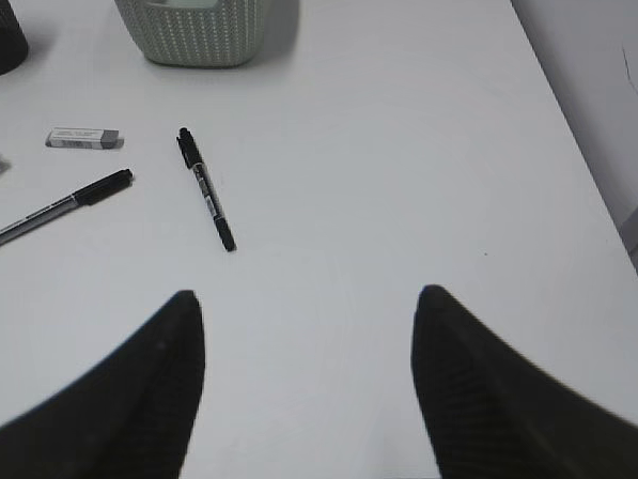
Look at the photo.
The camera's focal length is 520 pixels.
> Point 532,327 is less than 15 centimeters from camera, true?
no
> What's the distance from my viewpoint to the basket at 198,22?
47.3 centimeters.
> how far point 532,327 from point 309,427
Around 16.9 centimeters, point to point.
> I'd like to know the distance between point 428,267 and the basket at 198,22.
It's about 30.1 centimeters.
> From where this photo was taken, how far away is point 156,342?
9.3 centimeters or so.
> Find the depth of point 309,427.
Estimated at 32.7 centimeters.
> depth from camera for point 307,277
38.8 centimeters, roughly.
